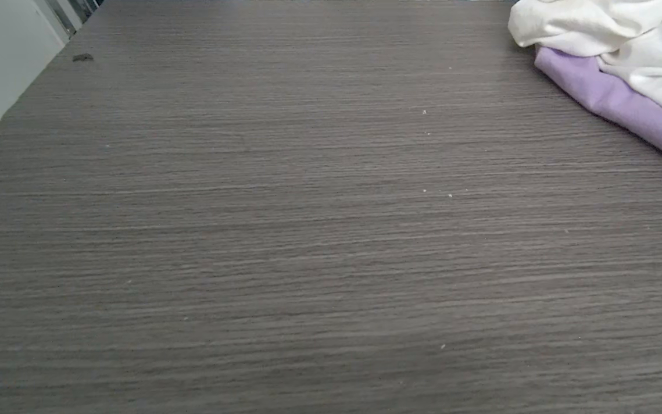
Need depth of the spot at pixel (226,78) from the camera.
12.9 in
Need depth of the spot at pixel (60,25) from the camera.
17.4 in
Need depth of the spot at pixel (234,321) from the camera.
7.6 in
